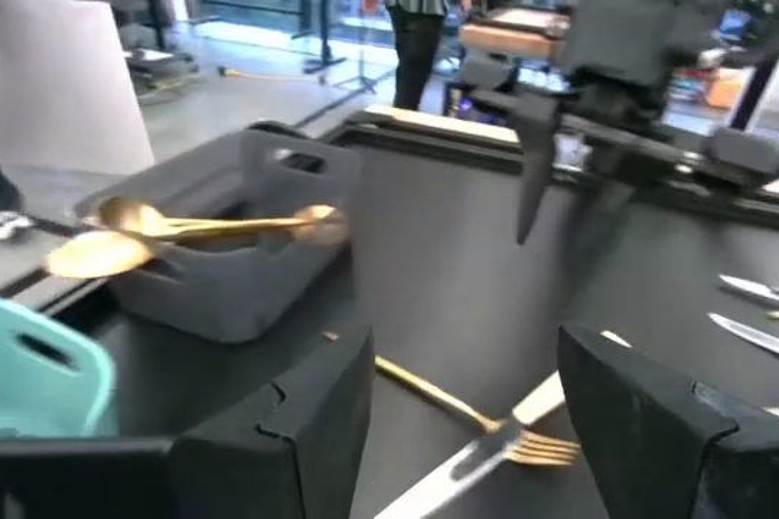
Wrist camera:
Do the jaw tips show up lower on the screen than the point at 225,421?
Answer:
No.
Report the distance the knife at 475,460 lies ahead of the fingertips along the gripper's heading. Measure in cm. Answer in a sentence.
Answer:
The knife at 475,460 lies ahead of the gripper tips, along the gripper axis, by 11.7 cm.
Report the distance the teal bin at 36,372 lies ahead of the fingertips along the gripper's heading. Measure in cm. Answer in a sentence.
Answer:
The teal bin lies ahead of the gripper tips, along the gripper axis, by 10.4 cm.
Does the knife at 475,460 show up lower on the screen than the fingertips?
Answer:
Yes.
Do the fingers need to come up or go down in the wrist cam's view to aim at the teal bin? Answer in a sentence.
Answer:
In the camera picture, the vertical way to aim at the teal bin is down.
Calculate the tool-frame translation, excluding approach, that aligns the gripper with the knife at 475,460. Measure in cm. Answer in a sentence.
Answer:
To center the knife at 475,460 on the tool axis, the gripper moves 1.9 cm right and 14.3 cm down.
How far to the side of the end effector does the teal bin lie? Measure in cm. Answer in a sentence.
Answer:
Laterally, the teal bin lies away from the gripper tips by 20.7 cm left.
